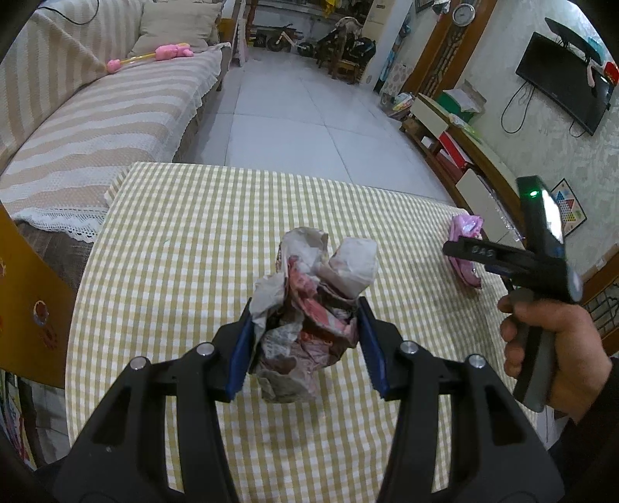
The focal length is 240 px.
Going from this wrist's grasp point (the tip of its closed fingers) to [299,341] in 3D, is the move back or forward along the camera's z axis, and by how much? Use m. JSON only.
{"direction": "back", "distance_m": 0.037}

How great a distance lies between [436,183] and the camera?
1.425 metres

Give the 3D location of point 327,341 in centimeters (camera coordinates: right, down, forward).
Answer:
(0.9, 4.2, 9.6)

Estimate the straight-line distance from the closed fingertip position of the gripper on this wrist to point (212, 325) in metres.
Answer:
0.080

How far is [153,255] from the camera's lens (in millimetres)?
175

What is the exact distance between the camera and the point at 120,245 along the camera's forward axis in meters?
0.168

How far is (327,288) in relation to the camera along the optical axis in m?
0.102

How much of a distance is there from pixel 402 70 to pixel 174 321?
317.4 centimetres

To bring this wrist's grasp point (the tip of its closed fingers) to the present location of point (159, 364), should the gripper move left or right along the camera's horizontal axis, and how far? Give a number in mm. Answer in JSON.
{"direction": "left", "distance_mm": 54}

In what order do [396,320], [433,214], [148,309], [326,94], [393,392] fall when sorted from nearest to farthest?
[393,392] < [148,309] < [396,320] < [433,214] < [326,94]

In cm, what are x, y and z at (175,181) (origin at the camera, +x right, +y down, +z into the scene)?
(-14.6, -6.8, 22.9)

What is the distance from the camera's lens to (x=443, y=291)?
24.6 cm

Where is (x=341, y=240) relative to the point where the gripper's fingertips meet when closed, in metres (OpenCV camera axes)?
(0.035, -0.038, 0.115)

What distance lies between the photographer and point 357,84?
2.569m

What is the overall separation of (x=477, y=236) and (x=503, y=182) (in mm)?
1152

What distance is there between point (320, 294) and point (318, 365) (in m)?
0.032

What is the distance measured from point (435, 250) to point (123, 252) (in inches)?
13.91

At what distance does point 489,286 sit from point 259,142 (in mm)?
1139

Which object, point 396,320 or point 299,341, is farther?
point 396,320

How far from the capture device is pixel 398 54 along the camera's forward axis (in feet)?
7.097

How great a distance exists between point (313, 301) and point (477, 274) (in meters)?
0.313

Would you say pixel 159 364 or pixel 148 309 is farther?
pixel 148 309

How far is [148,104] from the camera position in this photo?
1.387 ft

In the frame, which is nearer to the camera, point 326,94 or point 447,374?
point 447,374

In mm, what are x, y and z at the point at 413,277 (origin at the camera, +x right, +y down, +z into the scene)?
(117, 38, 243)

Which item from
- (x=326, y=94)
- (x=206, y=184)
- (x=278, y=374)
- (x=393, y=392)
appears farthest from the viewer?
(x=326, y=94)

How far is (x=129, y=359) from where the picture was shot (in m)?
0.121
